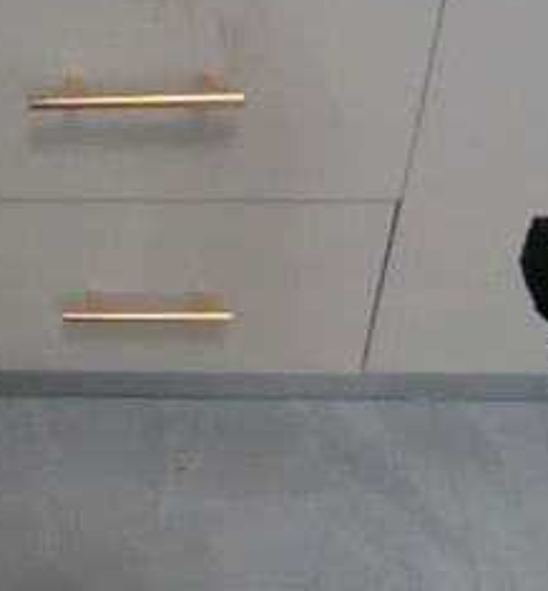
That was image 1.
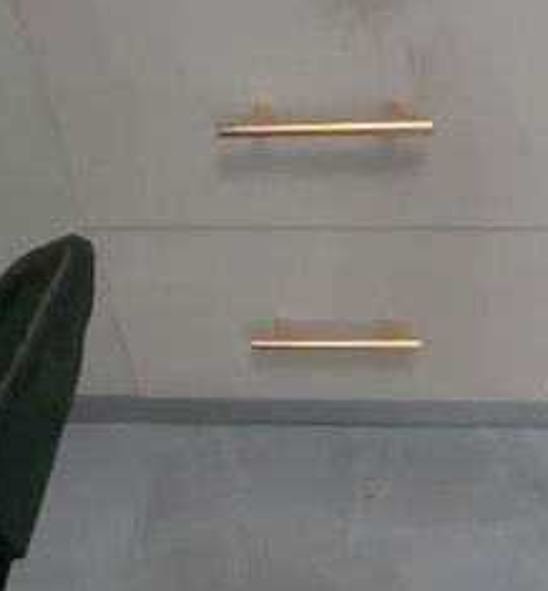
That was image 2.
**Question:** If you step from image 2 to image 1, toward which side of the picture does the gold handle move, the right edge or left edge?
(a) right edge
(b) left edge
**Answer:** (b) left edge

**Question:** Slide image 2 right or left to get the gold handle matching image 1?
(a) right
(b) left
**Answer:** (b) left

